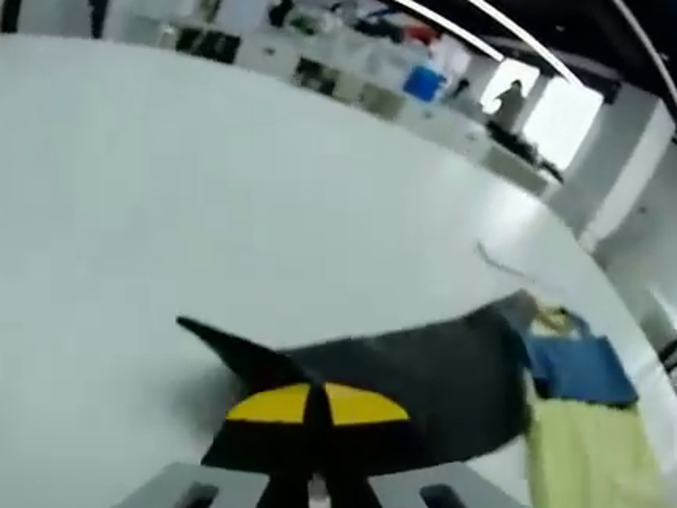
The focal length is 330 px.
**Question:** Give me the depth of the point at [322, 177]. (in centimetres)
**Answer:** 45.3 cm

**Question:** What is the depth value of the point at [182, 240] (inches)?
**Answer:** 10.1 in

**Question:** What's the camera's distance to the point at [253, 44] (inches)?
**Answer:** 67.5 in

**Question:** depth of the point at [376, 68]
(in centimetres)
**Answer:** 207.9 cm

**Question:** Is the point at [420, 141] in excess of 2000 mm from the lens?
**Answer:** nope

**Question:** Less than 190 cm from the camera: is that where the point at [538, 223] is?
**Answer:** yep

